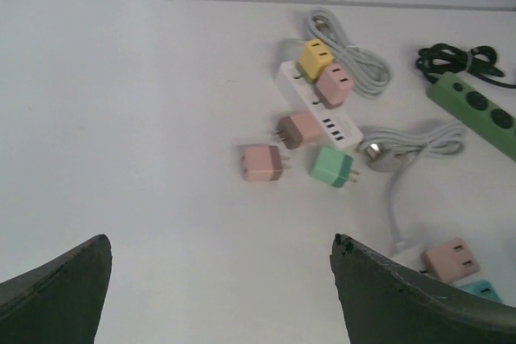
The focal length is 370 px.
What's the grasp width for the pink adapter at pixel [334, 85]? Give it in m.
~0.045m
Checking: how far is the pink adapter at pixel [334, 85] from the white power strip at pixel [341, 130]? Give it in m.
~0.060m
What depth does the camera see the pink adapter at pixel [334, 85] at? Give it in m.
~0.485m
